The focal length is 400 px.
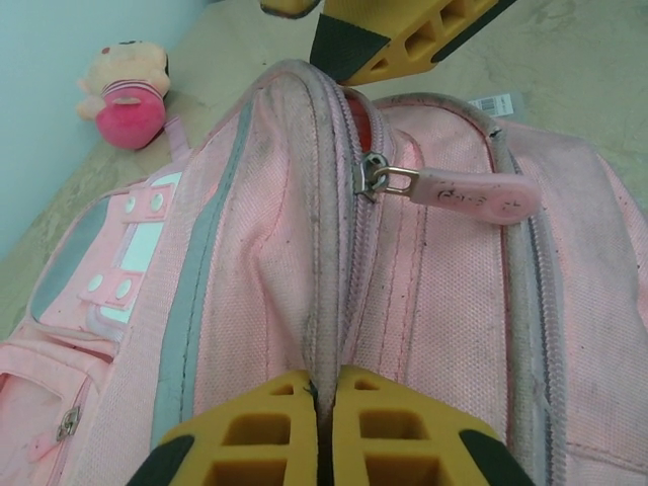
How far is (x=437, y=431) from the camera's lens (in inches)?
2.46

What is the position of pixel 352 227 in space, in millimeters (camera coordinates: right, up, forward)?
(8, 3, 94)

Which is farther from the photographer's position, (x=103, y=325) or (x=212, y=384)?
(x=103, y=325)

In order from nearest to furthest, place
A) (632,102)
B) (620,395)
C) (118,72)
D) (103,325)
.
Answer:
(620,395)
(103,325)
(632,102)
(118,72)

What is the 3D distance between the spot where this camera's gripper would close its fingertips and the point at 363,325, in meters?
0.017

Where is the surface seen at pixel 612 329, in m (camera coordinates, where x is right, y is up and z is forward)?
(0.076, -0.023, 0.102)

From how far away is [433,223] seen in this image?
0.109 m

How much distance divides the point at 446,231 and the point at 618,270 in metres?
0.052

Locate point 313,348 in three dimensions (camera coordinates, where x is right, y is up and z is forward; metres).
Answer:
(-0.001, -0.023, 0.082)

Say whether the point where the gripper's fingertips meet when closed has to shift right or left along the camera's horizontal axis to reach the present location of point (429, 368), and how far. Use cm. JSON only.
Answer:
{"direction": "right", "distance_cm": 2.5}

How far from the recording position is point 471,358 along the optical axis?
0.091 meters

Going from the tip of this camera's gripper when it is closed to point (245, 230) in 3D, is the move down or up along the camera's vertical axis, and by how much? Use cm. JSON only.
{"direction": "up", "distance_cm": 3.7}

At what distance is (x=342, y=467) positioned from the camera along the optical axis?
55mm

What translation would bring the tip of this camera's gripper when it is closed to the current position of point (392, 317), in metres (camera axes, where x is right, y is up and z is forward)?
(0.017, 0.015, 0.004)

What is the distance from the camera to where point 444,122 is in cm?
13.7

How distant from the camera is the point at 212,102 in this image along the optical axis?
532 millimetres

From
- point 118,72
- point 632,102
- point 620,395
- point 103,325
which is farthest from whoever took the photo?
point 118,72

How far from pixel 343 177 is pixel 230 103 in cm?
46.6

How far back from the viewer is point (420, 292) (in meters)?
0.101

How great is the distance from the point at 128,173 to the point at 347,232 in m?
0.502

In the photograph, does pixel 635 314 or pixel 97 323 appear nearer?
pixel 635 314

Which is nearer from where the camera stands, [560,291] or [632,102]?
[560,291]

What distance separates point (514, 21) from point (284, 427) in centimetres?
45.4

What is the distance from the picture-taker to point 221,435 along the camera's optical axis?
6.3 cm

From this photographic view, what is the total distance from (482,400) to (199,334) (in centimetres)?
7.2

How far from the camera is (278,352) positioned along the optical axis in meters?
0.101

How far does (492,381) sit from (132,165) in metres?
0.537
